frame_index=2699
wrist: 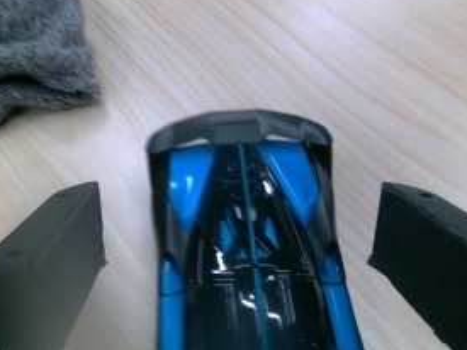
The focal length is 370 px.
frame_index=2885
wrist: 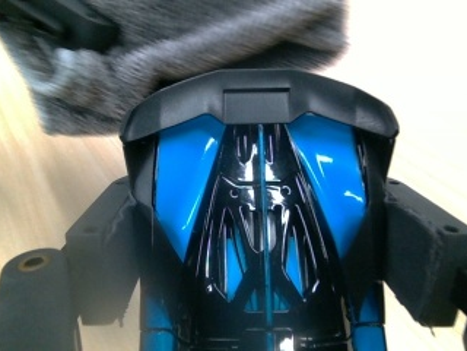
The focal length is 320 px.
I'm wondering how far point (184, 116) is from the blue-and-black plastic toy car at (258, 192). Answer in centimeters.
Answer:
2.6 cm
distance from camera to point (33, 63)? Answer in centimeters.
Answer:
12.3 cm
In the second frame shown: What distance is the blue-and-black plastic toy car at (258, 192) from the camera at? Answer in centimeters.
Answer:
7.3 cm
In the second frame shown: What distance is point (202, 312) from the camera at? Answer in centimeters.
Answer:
7.1 cm
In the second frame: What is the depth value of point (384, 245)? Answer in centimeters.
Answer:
7.7 cm
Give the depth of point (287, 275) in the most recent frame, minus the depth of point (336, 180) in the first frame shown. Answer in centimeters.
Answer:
-9.7 cm
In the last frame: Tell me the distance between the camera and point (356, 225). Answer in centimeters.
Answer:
7.3 cm
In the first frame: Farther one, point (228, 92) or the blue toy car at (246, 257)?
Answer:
Point (228, 92)
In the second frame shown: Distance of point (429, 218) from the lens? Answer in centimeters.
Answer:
6.6 cm
